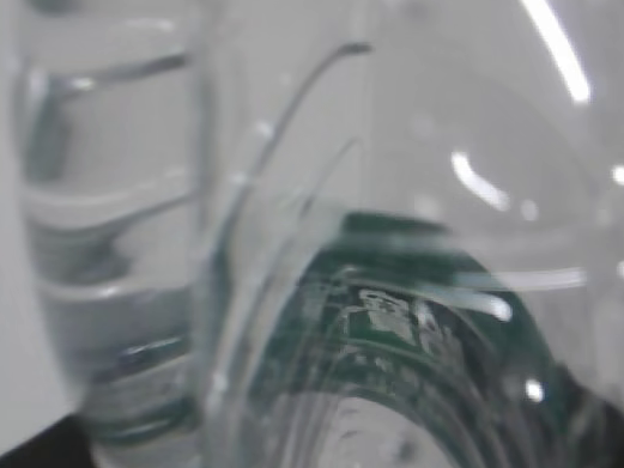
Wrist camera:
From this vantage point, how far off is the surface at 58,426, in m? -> Looks like 0.081 m.
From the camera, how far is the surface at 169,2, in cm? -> Its depth is about 33.3 cm.
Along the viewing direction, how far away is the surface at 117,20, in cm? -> Around 34.2 cm.
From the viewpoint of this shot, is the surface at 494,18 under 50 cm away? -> Yes.
